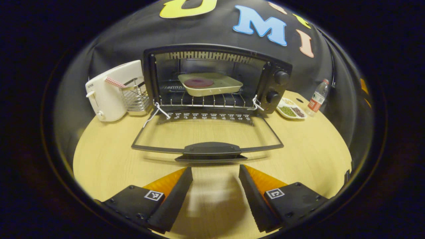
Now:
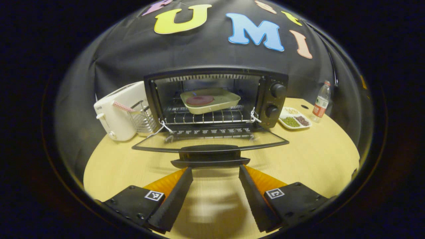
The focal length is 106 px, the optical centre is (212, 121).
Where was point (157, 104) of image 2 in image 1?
[154, 82]
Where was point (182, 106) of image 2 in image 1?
[181, 85]
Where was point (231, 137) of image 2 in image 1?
[230, 121]
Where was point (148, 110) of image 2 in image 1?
[143, 86]
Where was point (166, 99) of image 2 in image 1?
[163, 79]
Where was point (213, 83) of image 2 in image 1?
[213, 68]
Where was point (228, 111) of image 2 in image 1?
[230, 96]
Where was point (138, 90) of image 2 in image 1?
[134, 67]
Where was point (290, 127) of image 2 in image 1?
[286, 116]
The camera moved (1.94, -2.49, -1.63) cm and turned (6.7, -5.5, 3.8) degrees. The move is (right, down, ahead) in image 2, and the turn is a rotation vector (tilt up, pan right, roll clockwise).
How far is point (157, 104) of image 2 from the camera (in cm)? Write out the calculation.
In image 1: (154, 82)
Lens distortion: too large to triangulate
Depth by eye: about 24.9 cm
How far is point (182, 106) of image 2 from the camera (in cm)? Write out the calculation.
In image 1: (181, 85)
Lens distortion: too large to triangulate
Depth by eye: about 35.7 cm
